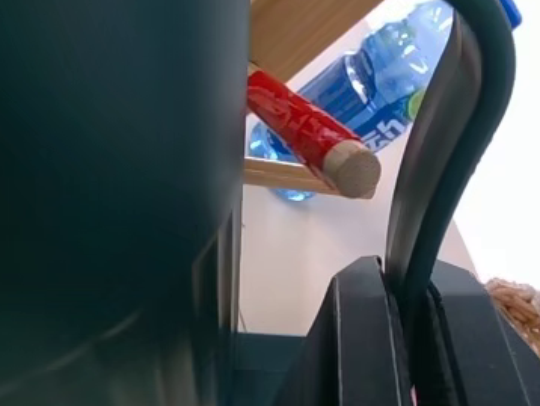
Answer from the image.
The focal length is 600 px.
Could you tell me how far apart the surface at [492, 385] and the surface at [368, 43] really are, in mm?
Just about 352 mm.
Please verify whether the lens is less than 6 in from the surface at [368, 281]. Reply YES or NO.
YES.
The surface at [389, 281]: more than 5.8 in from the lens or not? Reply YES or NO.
NO.
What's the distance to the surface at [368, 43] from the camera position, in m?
I'd say 0.388 m.
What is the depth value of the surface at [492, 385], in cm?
Looks like 6.1 cm.
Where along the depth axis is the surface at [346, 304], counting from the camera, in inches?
It's roughly 2.9 in from the lens.
